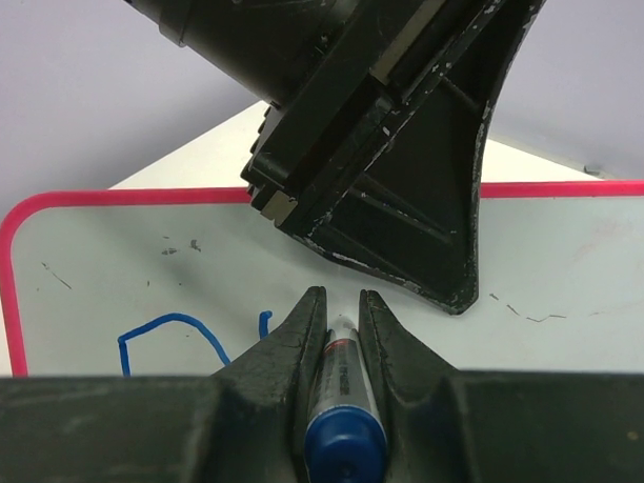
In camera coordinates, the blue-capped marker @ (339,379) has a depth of 9.0 cm.
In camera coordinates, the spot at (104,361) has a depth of 19.9 cm.
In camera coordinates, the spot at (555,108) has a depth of 61.8 cm.
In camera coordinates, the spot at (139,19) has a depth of 62.5 cm.
